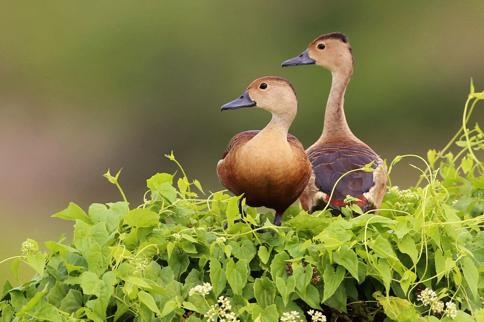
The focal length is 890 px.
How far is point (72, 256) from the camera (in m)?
0.801
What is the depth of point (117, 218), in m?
0.827
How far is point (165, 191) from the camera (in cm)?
85.1
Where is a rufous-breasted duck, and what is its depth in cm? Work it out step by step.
Location: (339, 138)
Edge pixels: (325, 34), (347, 203)
Size in pixels = sqrt((347 - 325)^2 + (203 - 34)^2) = 170 px
Real size ≈ 20.0 cm
Depth = focal length * real size / size in pixels = 890 * 20.0 / 170 = 104.7 cm
